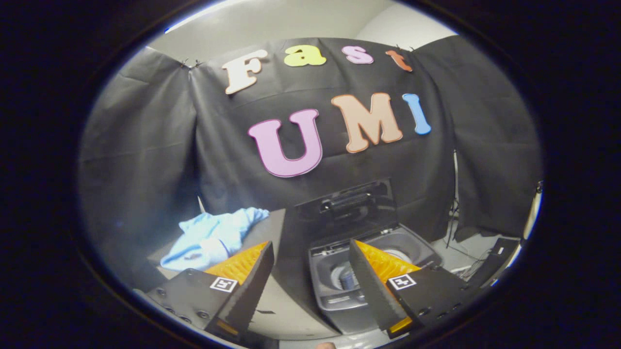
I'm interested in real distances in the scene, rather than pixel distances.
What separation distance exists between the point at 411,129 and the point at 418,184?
1.160 feet

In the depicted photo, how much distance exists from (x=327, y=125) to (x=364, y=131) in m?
0.172

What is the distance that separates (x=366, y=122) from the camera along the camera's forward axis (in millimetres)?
651

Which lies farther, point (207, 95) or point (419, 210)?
point (419, 210)

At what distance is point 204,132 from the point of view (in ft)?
1.904

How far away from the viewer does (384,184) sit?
1.651 feet

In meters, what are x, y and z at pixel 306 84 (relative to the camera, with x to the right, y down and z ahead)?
(-0.032, -0.513, 0.605)

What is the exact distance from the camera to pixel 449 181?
0.782 m

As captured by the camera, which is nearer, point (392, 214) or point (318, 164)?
point (392, 214)

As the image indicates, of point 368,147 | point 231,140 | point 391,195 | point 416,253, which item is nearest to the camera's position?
point 416,253

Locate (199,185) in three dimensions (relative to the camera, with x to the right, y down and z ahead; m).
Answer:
(-0.536, 0.026, 0.607)

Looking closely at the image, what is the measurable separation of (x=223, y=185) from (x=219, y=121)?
343 mm

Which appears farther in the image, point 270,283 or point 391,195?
point 391,195

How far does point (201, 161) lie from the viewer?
0.595 meters

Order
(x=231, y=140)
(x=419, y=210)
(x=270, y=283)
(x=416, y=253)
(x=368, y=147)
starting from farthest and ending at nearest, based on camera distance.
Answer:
(x=419, y=210)
(x=368, y=147)
(x=231, y=140)
(x=416, y=253)
(x=270, y=283)

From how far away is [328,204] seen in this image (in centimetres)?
49.4

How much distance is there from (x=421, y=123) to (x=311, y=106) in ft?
2.071

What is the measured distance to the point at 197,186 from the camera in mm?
604

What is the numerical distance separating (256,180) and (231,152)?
0.182 m

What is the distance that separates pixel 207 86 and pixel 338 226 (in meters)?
0.991

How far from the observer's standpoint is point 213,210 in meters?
0.630

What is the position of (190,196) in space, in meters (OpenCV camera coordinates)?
(-0.534, 0.074, 0.535)

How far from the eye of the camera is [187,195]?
0.517 m
